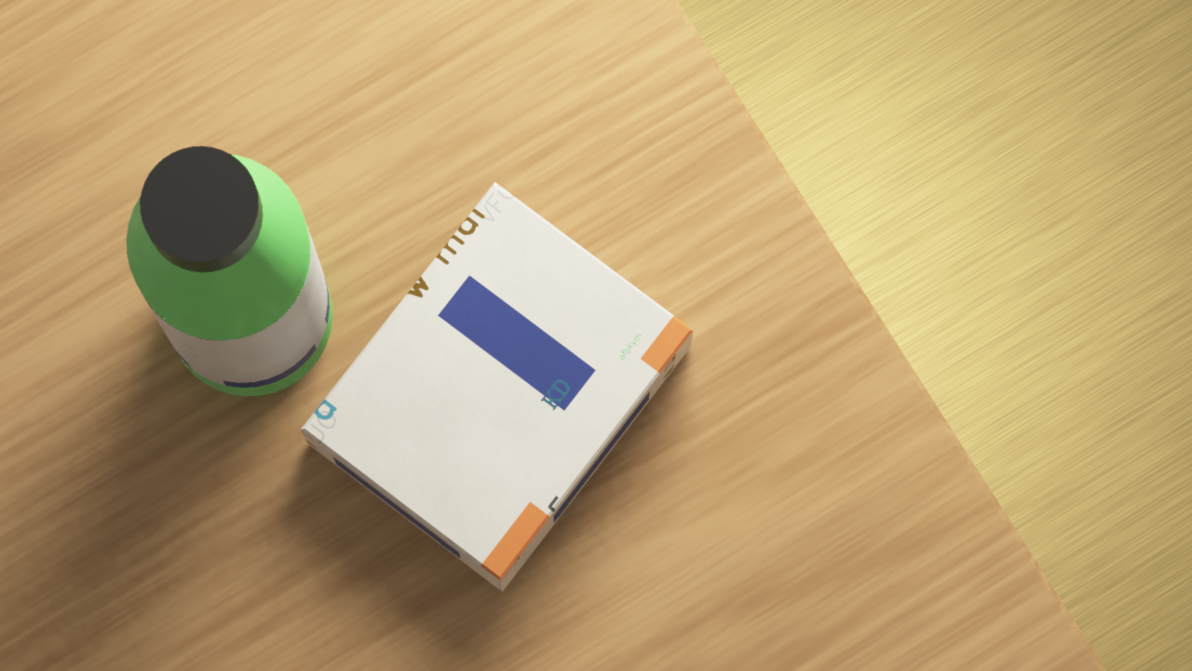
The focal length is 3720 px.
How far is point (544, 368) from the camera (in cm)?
105.3
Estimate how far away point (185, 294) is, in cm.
96.5
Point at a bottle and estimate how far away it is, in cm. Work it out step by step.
Location: (230, 270)
Edge pixels: (148, 304), (309, 235)
Apparent size = √((309 - 148)² + (304 - 235)²) = 175 px
True size ≈ 4.6 cm
Depth = focal length · true size / apparent size = 3720 · 4.6 / 175 = 97.8 cm
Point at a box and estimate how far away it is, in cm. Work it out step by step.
Location: (497, 386)
Edge pixels: (399, 513), (595, 258)
Apparent size = √((595 - 399)² + (513 - 258)²) = 322 px
True size ≈ 9.1 cm
Depth = focal length · true size / apparent size = 3720 · 9.1 / 322 = 105.1 cm
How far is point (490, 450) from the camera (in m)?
1.049
